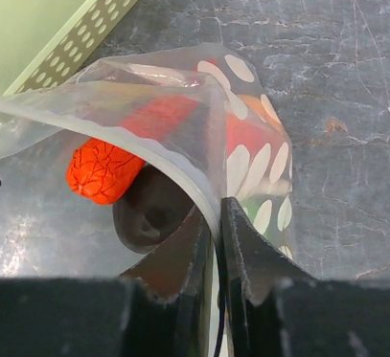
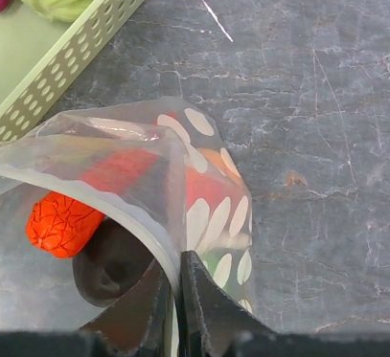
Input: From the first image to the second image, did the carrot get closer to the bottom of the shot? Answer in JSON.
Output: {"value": "yes"}
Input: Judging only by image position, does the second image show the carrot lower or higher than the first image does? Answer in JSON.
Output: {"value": "lower"}
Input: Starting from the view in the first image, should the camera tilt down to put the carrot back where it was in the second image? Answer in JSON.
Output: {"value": "no"}
